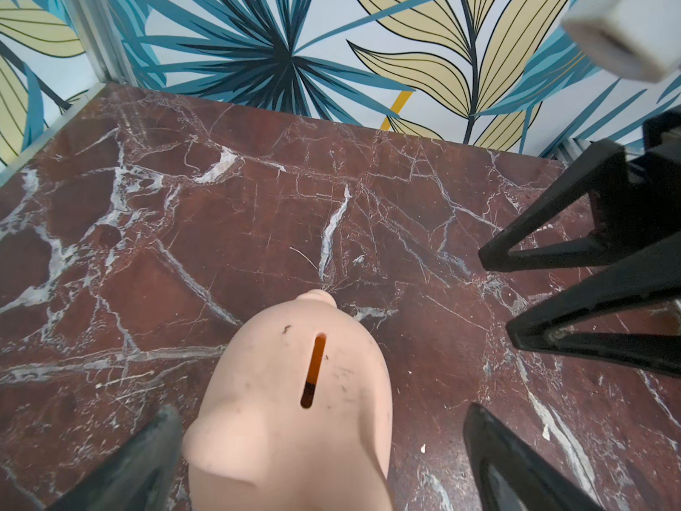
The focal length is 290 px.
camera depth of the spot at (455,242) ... 326mm
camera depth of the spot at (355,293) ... 268mm
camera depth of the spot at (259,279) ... 256mm
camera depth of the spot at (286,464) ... 105mm
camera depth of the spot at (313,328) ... 138mm
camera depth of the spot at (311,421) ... 113mm
